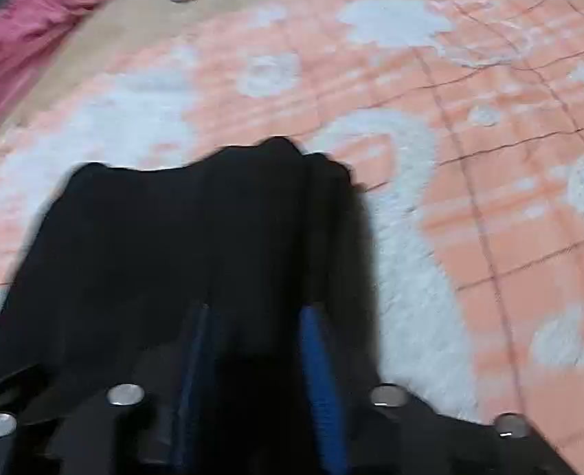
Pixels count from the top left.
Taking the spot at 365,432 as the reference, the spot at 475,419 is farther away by 0.060m.
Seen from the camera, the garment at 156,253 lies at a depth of 0.198m.
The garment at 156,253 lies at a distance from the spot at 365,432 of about 0.152m.
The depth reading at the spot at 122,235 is 0.217m.
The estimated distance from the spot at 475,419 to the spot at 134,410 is 0.118m.
